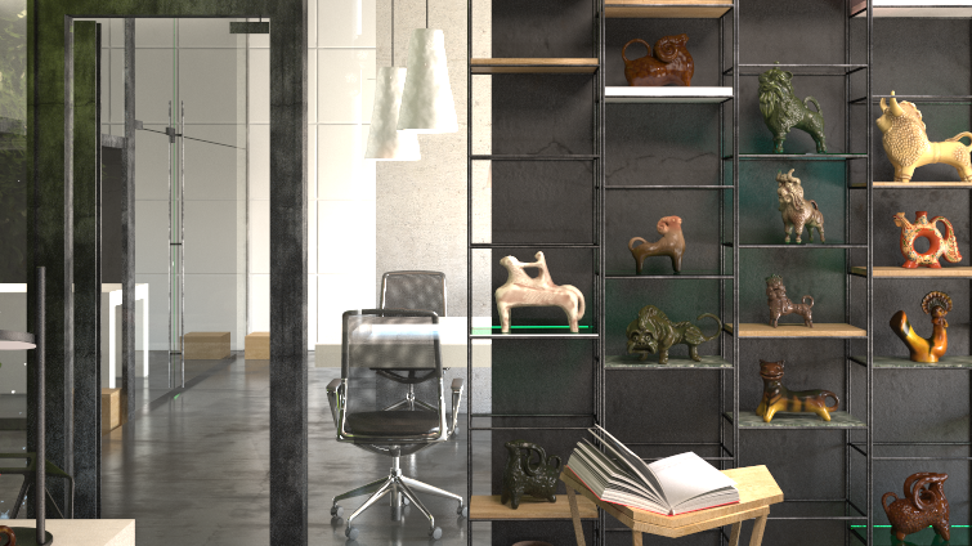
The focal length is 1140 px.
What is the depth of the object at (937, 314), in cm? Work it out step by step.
Edges: (932, 291), (932, 362)
True size ≈ 27.2 cm
Apparent size = 362 - 291 = 71 px
Depth = focal length · true size / apparent size = 1140 · 27.2 / 71 = 436.7 cm
